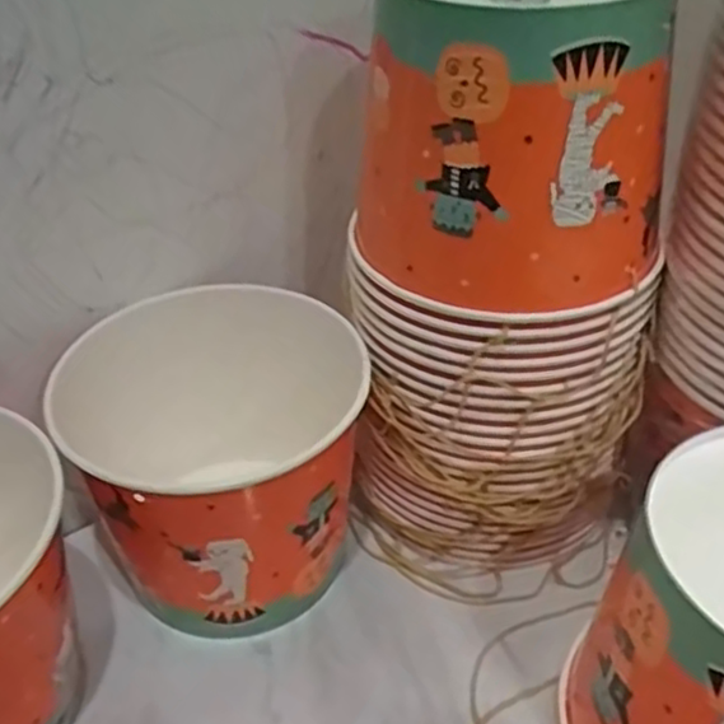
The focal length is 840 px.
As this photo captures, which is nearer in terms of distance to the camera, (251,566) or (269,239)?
(251,566)

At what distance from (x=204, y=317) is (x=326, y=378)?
99 mm

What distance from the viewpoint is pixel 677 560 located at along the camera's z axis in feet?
1.014

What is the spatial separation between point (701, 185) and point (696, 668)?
19.9 centimetres

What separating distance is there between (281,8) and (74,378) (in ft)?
0.735

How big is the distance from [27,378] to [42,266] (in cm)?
8.2

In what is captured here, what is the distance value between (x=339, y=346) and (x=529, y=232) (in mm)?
197

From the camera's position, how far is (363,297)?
0.433m

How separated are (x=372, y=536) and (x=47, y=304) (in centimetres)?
23.1

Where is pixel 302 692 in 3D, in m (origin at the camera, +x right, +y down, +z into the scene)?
(-0.031, 0.170, 0.434)

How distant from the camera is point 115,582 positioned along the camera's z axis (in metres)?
0.477

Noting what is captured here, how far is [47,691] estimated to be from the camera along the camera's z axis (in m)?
0.386

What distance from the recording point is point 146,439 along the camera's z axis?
0.471 meters

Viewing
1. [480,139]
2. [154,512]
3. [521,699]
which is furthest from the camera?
[521,699]

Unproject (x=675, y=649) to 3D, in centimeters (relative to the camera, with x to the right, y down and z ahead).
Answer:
(11.2, 10.3, 30.5)

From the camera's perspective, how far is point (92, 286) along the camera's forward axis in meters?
0.445

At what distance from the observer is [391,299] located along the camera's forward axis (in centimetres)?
41.7

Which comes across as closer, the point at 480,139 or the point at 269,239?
the point at 480,139

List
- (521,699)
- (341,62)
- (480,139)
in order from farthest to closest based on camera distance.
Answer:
(341,62) → (521,699) → (480,139)

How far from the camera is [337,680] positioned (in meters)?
0.440

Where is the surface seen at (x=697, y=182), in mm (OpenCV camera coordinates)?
(147, -79, 368)

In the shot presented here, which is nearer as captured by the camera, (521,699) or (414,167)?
(414,167)

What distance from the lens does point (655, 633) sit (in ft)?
1.035
